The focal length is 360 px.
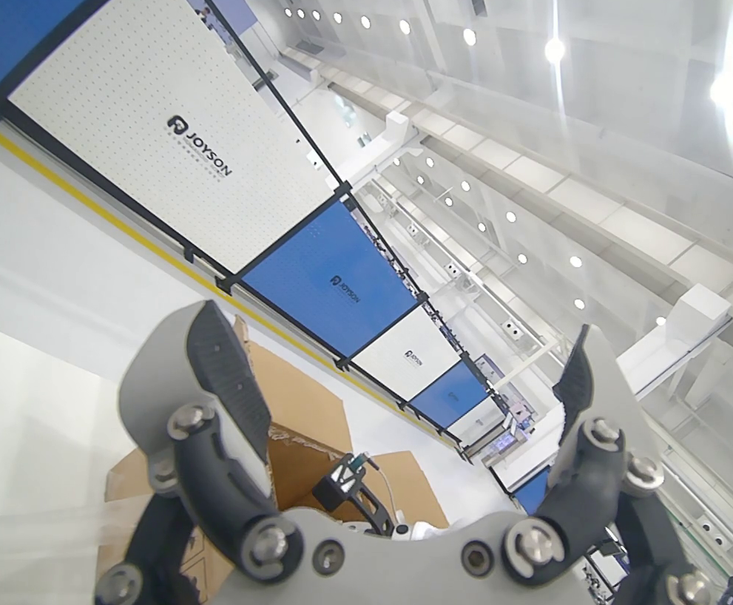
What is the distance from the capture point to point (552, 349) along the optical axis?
334.08 inches

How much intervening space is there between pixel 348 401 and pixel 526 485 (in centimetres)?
613.0

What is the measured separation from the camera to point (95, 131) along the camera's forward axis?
1.906 m

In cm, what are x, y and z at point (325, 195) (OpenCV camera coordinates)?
(-29.2, -78.0, 262.4)

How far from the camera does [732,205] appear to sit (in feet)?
19.812

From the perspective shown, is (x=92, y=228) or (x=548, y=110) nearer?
(x=92, y=228)

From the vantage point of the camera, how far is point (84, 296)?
1.532 meters

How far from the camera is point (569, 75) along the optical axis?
23.146 ft

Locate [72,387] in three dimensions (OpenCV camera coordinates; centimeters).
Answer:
(-37.5, 10.9, 46.6)

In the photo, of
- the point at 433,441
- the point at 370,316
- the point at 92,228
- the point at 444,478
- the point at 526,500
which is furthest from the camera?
the point at 526,500

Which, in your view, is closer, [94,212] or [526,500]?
[94,212]

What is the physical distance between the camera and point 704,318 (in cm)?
605.0

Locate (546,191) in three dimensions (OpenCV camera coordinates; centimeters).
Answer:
(451.5, -280.2, 851.3)

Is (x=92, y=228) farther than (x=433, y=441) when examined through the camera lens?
No

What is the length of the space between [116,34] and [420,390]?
442.8 centimetres

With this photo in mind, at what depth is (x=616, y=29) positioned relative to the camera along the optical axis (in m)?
5.787

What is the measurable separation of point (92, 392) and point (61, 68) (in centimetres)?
203.2

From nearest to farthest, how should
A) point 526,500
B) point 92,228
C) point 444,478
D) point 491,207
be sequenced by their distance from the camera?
point 92,228 → point 444,478 → point 526,500 → point 491,207

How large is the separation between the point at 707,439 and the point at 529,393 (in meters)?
5.014

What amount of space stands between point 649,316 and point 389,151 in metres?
7.914

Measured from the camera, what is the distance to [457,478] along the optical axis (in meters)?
4.878

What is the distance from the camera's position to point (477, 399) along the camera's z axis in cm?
577.7

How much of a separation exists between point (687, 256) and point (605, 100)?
3.767 meters
